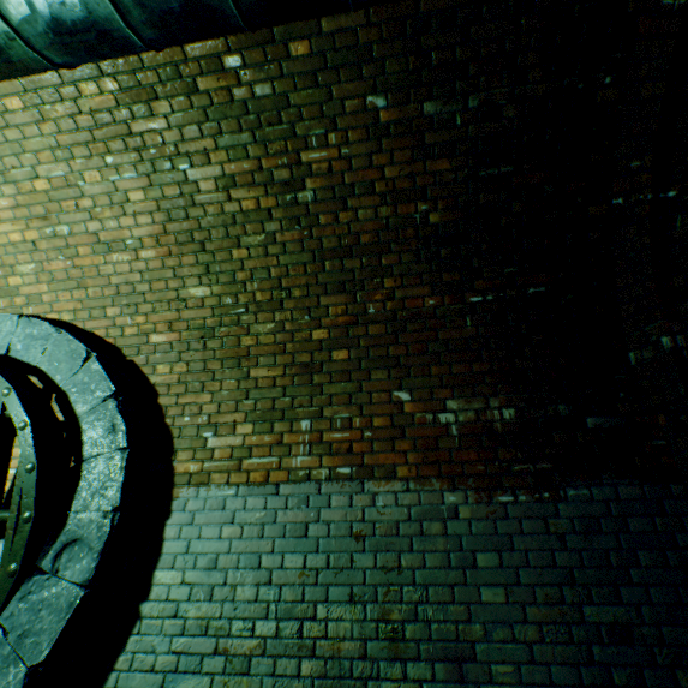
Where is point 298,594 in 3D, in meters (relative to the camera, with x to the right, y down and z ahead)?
(-0.29, 1.61, 2.44)

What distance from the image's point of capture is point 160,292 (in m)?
3.46

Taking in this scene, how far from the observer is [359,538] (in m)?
2.54

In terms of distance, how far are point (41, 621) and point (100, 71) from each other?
363 cm

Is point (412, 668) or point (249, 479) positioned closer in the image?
point (412, 668)

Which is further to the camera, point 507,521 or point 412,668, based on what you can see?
point 507,521

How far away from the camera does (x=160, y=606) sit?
8.41ft

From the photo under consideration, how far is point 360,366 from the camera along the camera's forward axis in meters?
3.07

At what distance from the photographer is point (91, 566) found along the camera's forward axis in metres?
2.50

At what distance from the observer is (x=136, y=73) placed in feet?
9.12

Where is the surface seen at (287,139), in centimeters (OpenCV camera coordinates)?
(-42, -154, 295)

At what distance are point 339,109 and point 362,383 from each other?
79.5 inches

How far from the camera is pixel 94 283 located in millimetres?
3549

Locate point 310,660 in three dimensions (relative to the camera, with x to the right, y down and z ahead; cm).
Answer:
(-20, 189, 226)

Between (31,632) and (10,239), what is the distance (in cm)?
313

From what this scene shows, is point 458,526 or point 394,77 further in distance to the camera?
point 394,77

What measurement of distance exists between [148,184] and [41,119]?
83 cm

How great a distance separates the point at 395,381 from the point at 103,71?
303 centimetres

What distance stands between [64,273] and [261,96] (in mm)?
2368

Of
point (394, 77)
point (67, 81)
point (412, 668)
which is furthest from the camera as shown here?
point (67, 81)

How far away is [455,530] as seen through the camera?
2.45 metres

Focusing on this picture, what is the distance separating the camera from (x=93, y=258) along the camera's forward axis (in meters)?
3.50

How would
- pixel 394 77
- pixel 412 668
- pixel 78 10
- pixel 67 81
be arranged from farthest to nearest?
pixel 67 81 → pixel 394 77 → pixel 412 668 → pixel 78 10
